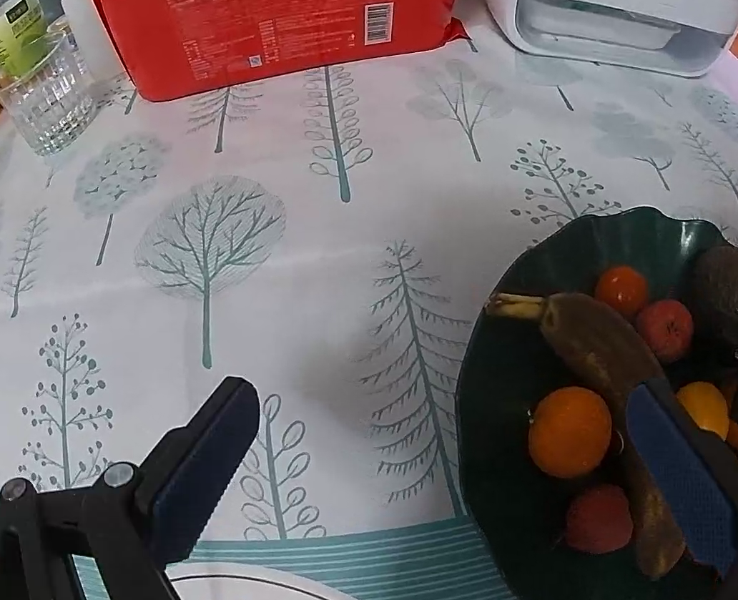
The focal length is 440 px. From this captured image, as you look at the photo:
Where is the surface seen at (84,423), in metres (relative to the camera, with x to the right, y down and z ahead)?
(-0.162, 0.072, 0.203)

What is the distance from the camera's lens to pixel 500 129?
0.281m

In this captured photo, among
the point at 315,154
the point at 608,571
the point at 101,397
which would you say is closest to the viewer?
the point at 608,571

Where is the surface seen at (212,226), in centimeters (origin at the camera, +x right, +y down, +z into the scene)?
(-9.7, -4.3, 25.5)

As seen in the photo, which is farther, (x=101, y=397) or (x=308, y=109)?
(x=308, y=109)

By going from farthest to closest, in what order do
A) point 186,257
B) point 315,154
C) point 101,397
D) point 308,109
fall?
point 308,109 > point 315,154 > point 186,257 > point 101,397

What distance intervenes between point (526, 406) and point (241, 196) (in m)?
0.204

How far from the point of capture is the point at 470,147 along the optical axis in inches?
10.80

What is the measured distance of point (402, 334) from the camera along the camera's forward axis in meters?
0.219

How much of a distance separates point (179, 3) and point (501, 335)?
0.293 m

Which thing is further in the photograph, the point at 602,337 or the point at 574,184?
the point at 574,184

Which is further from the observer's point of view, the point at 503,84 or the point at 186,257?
the point at 503,84

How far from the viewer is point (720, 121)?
28.7 cm

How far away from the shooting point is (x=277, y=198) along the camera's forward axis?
26.2 centimetres

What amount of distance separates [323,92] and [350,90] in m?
0.021

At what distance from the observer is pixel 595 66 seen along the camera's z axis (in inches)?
12.60

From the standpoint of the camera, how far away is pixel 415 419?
0.200m

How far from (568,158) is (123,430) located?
0.323 m

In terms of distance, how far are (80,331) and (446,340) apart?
217 mm

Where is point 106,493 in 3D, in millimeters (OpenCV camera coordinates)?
(-53, 39, 70)

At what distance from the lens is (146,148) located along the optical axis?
29.3 centimetres

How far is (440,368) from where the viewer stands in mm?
210

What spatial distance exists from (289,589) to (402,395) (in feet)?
0.360
